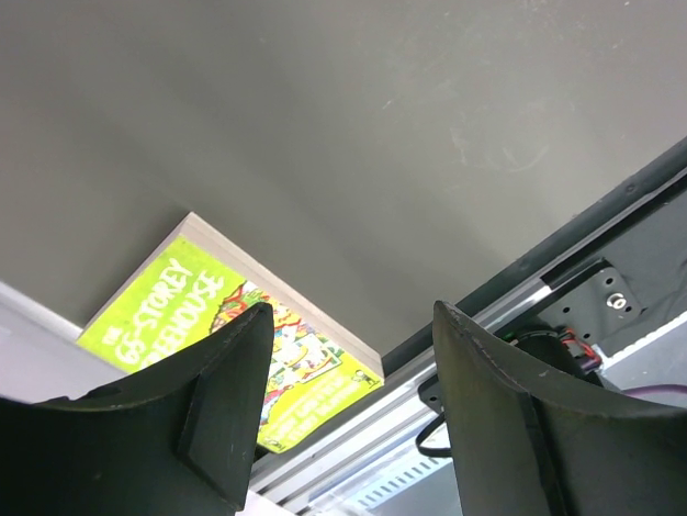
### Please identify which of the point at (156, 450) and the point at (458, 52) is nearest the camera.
The point at (156, 450)

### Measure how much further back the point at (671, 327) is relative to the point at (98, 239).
Approximately 8.3 cm

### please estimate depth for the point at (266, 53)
Approximately 25.0 cm

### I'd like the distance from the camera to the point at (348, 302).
Approximately 34.3 cm

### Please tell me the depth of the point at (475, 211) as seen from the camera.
Approximately 31.3 cm

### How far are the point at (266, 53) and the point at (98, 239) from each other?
Approximately 17.2 cm

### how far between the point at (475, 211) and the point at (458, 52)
Approximately 11.0 cm

